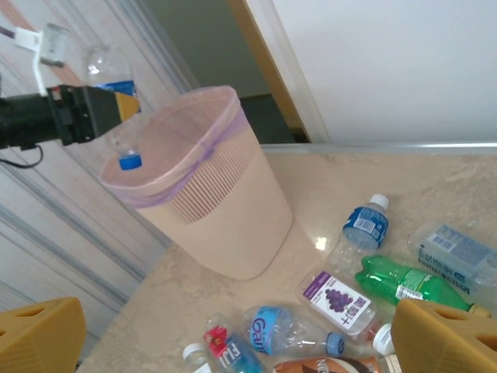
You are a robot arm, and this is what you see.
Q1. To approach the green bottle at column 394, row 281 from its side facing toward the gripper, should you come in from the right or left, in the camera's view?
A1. left

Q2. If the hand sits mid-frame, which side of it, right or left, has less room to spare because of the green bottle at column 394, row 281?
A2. right

